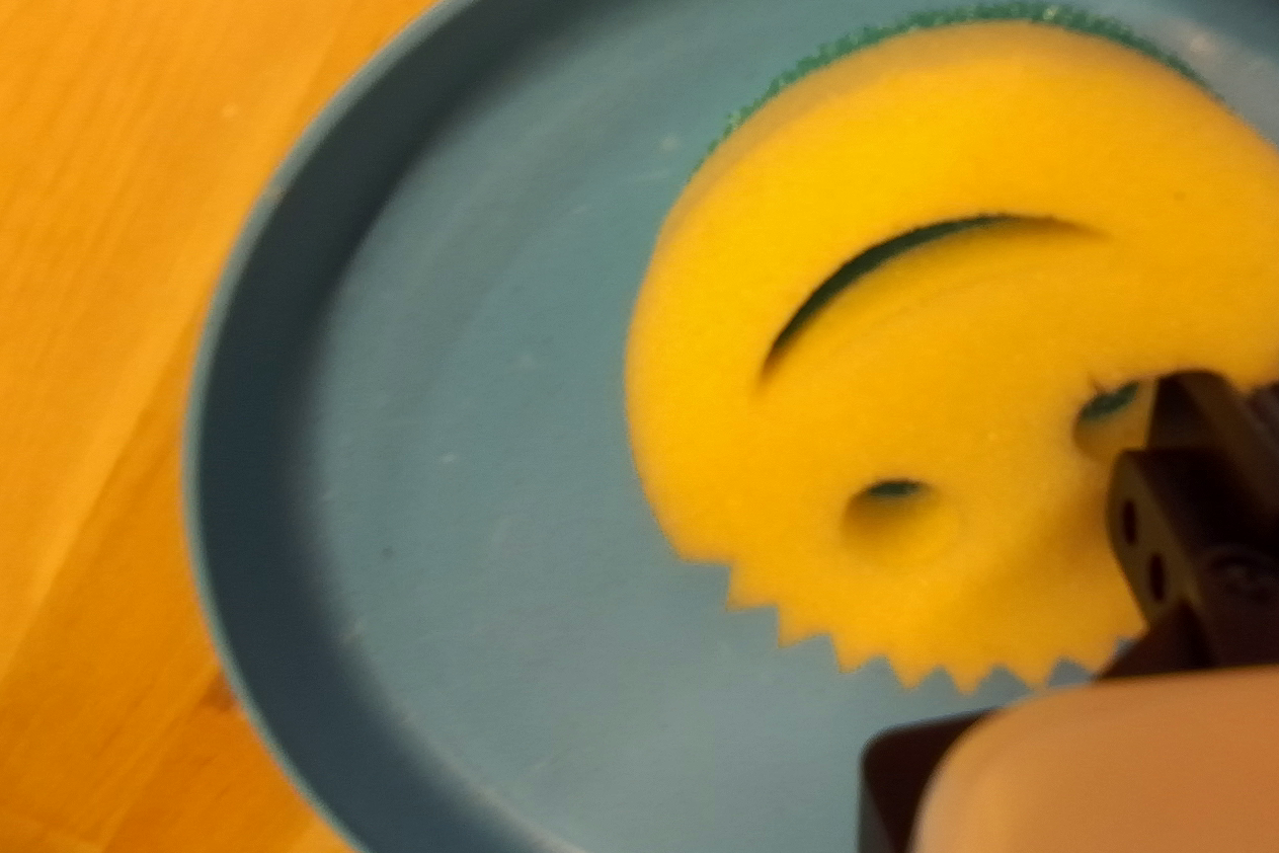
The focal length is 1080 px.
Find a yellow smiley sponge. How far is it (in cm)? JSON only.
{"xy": [992, 230], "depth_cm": 14.0}
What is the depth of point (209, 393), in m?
0.160
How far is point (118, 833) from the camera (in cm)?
25.1
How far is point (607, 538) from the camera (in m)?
0.209
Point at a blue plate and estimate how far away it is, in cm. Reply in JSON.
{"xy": [553, 731], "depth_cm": 23.4}
